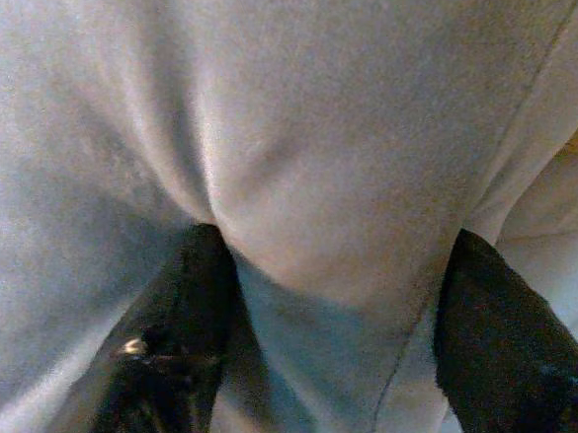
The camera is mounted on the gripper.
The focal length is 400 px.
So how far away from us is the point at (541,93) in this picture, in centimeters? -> 6.3
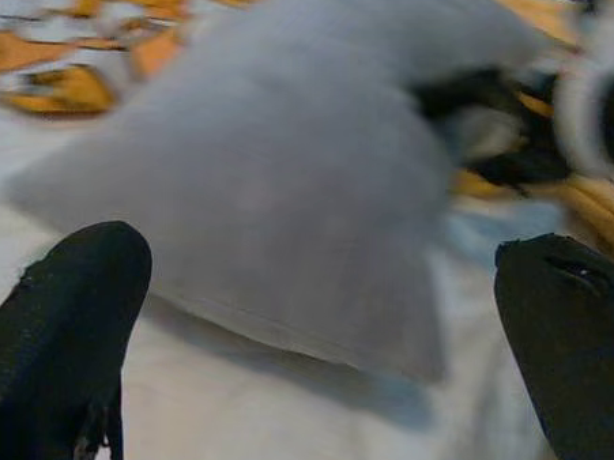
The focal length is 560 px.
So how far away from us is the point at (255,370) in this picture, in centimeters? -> 31.7
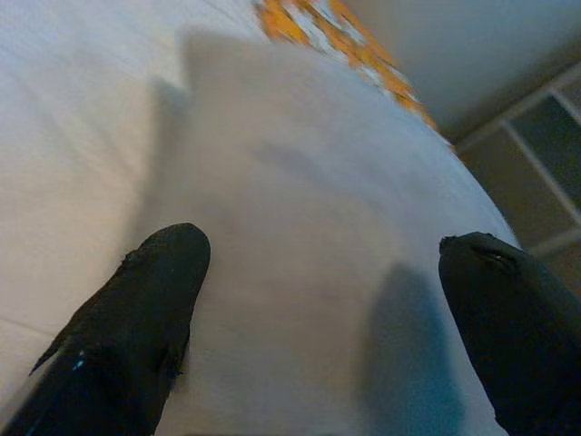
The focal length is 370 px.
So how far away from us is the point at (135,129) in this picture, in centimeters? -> 25.2
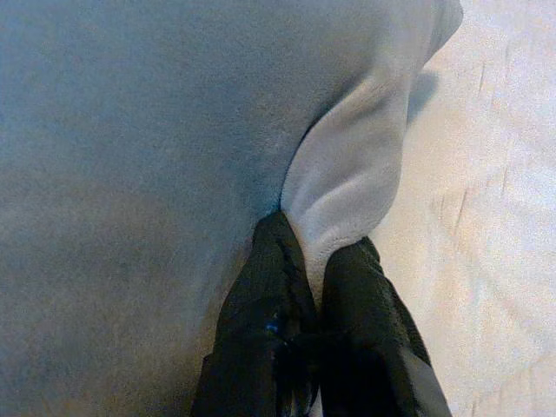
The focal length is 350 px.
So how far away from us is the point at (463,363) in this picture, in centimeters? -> 15.3
